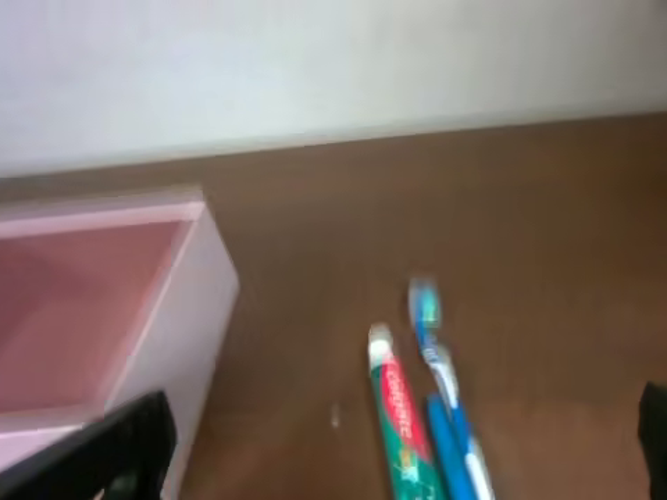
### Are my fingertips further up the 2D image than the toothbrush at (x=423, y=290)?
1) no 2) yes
1) no

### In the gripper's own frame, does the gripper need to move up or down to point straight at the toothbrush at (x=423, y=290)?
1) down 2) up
1) down

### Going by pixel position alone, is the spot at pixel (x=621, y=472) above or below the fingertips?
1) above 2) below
2) below

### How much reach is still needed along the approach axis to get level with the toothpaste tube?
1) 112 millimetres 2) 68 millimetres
1) 112 millimetres

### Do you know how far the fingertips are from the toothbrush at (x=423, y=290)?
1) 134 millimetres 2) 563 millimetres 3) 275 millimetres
3) 275 millimetres

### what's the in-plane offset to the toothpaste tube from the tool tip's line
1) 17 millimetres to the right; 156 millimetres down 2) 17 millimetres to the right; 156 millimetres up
1) 17 millimetres to the right; 156 millimetres down

